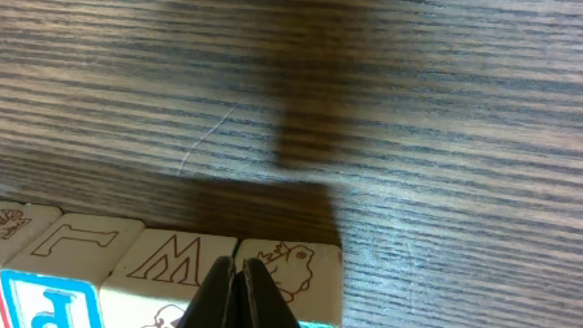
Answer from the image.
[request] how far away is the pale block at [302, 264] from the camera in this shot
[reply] 114mm.
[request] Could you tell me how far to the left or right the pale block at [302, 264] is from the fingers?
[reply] 18mm right.
